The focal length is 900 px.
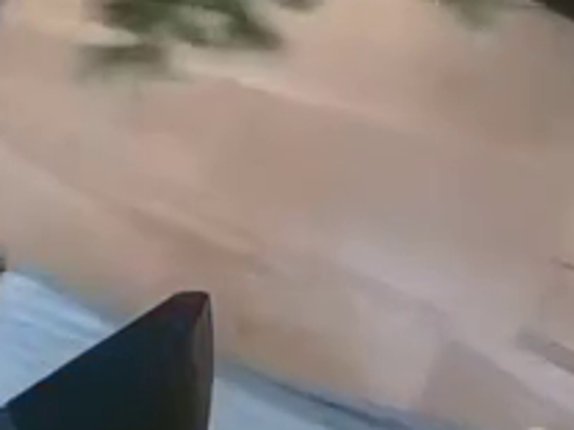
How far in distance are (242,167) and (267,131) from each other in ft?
0.056

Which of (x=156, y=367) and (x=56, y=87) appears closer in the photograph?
(x=156, y=367)

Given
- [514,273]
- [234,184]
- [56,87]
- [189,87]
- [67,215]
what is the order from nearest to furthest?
[514,273] → [234,184] → [189,87] → [67,215] → [56,87]

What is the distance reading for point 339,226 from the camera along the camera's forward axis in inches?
11.46

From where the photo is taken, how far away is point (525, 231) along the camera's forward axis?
0.237 meters

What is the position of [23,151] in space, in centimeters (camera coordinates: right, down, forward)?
(-14.1, -3.5, 49.0)

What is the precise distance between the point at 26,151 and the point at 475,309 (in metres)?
0.315

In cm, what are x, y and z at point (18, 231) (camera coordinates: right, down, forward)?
(-13.6, 0.8, 46.4)

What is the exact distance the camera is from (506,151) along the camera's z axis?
0.250m

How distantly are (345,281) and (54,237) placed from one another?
0.199 metres

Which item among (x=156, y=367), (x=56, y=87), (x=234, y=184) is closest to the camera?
(x=156, y=367)

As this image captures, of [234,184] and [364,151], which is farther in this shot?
[234,184]

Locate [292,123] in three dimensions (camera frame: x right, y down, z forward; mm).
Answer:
(2, -33, 326)

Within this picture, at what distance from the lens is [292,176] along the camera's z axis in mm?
317

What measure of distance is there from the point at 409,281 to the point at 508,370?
0.045 m

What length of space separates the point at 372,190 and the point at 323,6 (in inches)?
3.39

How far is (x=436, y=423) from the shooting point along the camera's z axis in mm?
240

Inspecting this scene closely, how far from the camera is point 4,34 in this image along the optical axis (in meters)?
0.571

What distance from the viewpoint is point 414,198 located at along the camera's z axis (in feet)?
0.888

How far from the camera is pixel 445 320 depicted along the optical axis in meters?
0.248

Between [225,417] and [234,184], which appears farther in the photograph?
[234,184]

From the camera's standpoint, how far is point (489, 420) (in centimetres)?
22.8
